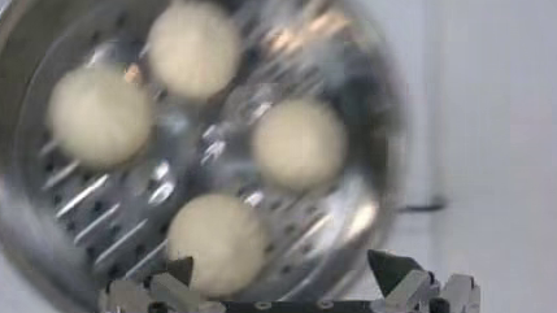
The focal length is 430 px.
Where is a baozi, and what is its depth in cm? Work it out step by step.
Position in the image: (300, 143)
Opposite edges: (261, 172), (336, 118)
Apparent span = √((336 − 261)² + (172 − 118)²) = 92 px
True span ≈ 7.3 cm
Distance = focal length × true span / apparent span = 430 × 7.3 / 92 = 34.1 cm
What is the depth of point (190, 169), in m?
0.35
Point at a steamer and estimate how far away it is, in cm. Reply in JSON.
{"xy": [1, 178], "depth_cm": 28.1}
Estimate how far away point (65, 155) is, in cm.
32.8
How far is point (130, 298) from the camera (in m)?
0.17
